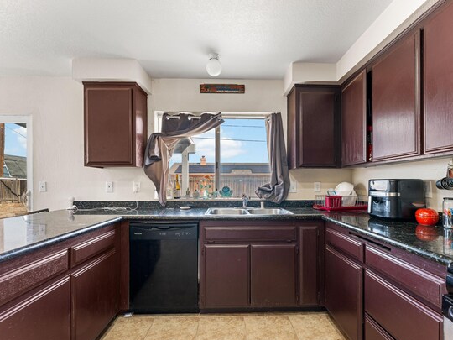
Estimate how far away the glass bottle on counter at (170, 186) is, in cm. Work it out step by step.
Endpoints: (170, 174), (169, 199)
True span ≈ 28.8 cm
Span in pixels = √((170 − 169)² + (199 − 174)²) = 25 px
Focal length ≈ 250 px
Depth = focal length × true span / span in pixels = 250 × 28.8 / 25 = 288.0 cm
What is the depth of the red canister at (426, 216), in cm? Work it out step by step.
Endpoints: (414, 216), (439, 216)
True span ≈ 16.1 cm
Span in pixels = 439 − 414 = 25 px
Depth = focal length × true span / span in pixels = 250 × 16.1 / 25 = 161.0 cm
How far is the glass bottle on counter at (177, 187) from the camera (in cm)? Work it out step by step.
Endpoints: (177, 174), (177, 198)
True span ≈ 28.9 cm
Span in pixels = 198 − 174 = 24 px
Depth = focal length × true span / span in pixels = 250 × 28.9 / 24 = 301.0 cm
